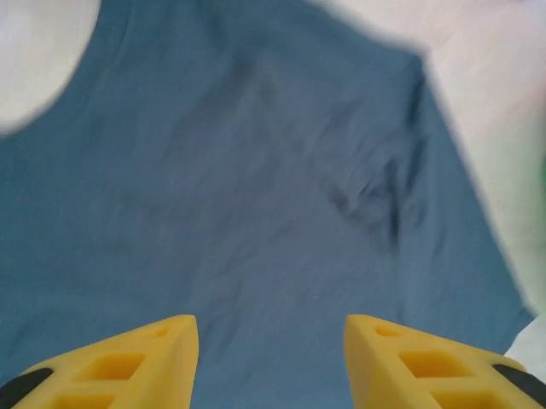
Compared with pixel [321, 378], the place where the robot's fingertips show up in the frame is higher.
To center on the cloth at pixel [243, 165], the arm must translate left.
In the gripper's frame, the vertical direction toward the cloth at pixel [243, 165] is down.
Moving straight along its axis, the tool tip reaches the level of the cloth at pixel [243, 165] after 8.0 in.
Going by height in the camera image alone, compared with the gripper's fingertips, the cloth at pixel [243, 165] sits higher.
